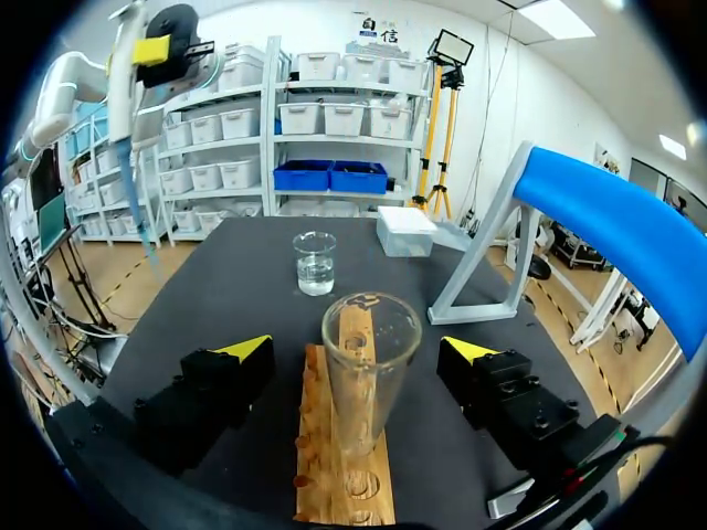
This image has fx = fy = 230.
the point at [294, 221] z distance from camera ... 0.61 m
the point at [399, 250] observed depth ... 0.47 m
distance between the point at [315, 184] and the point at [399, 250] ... 1.32 m
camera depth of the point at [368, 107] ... 1.35 m
